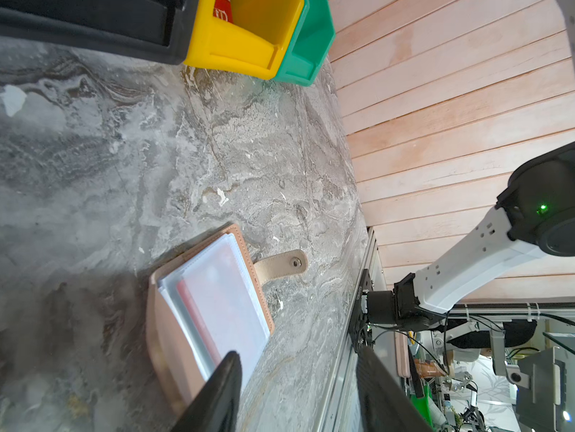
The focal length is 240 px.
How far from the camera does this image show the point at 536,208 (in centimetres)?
24.9

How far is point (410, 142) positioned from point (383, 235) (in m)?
0.274

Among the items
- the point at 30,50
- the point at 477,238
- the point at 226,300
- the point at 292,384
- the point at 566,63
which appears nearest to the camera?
the point at 30,50

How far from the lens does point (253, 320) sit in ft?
0.645

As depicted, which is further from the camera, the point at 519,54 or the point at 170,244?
the point at 519,54

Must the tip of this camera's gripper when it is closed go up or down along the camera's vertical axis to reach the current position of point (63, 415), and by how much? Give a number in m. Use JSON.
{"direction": "down", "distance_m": 0.025}

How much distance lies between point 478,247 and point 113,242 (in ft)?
1.310

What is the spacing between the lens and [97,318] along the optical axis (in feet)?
0.392

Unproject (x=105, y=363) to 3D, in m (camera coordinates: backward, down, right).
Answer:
(-0.119, 0.066, -0.087)

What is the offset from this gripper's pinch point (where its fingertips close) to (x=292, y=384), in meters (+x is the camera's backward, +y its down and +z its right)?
(-0.158, 0.112, 0.002)

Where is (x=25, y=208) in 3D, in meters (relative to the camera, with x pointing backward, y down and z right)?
(-0.106, -0.003, -0.109)

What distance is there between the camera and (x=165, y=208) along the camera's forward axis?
161mm

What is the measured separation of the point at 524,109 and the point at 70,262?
82.1 cm

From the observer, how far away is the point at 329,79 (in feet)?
1.864

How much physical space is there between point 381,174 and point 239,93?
1.862 feet

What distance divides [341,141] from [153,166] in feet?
1.635

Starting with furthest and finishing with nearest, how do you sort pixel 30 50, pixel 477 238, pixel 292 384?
pixel 477 238 > pixel 292 384 > pixel 30 50

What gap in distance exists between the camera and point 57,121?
4.74 inches

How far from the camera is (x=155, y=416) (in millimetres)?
132

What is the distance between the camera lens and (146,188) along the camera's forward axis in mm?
152

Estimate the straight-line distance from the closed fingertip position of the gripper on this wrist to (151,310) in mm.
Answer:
89

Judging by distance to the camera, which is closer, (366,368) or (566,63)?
(366,368)

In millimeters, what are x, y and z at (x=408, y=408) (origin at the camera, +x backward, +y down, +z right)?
(-61, 47, 32)

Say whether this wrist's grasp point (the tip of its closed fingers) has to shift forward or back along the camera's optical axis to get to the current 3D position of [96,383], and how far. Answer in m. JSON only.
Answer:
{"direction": "forward", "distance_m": 0.022}

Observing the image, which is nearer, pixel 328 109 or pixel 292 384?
pixel 292 384

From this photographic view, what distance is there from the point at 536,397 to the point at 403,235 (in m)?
0.522

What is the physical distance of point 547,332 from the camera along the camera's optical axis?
0.709m
